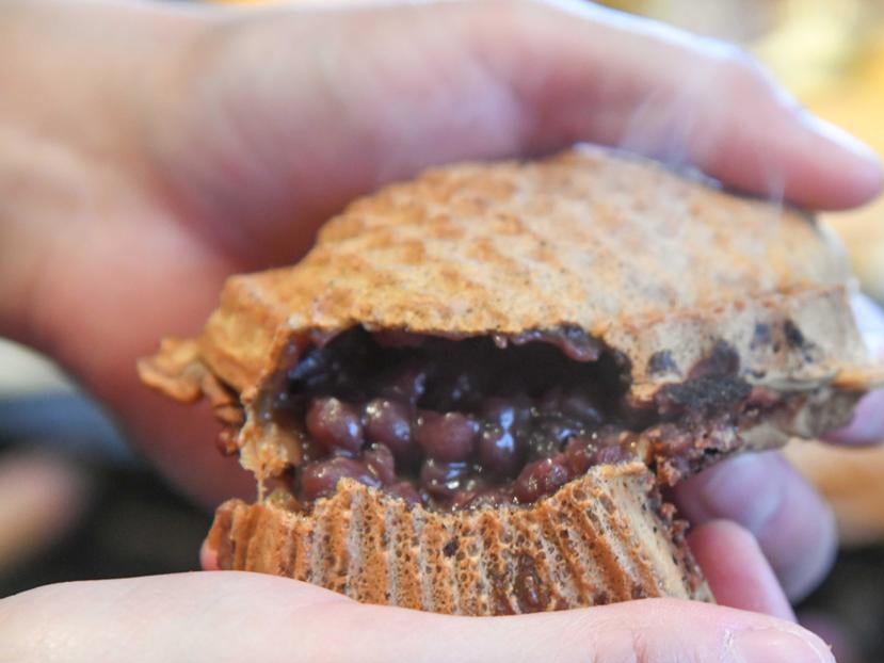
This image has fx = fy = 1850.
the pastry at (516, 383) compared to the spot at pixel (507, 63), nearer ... pastry at (516, 383)
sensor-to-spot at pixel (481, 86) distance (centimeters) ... 30.4
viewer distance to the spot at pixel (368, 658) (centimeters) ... 21.6
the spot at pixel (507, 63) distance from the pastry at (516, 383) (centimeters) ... 7.1
